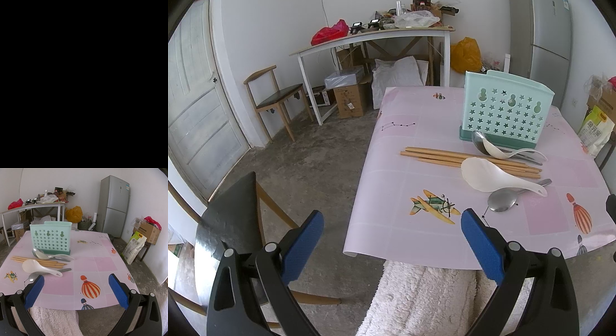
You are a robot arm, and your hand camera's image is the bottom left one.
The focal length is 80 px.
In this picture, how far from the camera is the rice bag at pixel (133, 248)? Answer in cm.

106.0cm

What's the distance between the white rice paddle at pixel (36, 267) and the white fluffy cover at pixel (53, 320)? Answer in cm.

20.7cm

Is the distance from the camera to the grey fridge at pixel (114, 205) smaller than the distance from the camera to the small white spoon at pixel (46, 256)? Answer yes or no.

no

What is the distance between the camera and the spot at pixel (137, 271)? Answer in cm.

107.3cm

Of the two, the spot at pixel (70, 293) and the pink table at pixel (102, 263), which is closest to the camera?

the spot at pixel (70, 293)

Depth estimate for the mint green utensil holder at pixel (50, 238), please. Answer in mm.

312mm

